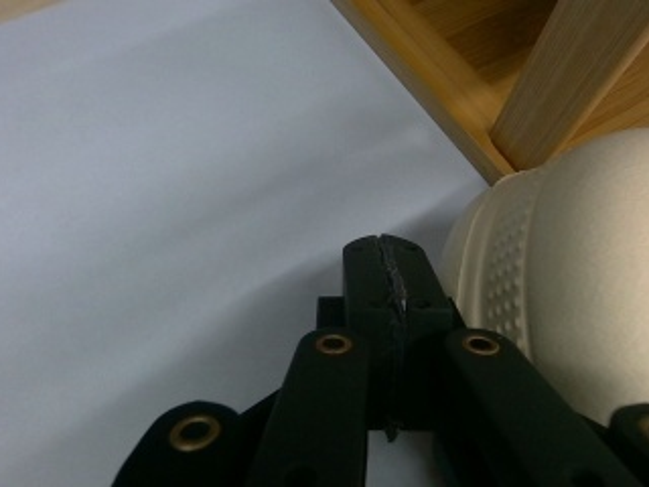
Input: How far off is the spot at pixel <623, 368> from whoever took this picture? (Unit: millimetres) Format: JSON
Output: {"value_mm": 72}
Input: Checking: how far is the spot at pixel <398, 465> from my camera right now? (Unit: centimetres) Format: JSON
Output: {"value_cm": 10.1}
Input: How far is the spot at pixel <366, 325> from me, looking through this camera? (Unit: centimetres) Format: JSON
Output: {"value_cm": 7.8}
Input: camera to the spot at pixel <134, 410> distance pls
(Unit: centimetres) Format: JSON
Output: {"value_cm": 12.6}
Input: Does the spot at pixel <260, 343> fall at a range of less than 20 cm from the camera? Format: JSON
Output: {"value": true}
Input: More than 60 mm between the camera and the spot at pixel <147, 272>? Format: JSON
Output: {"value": true}
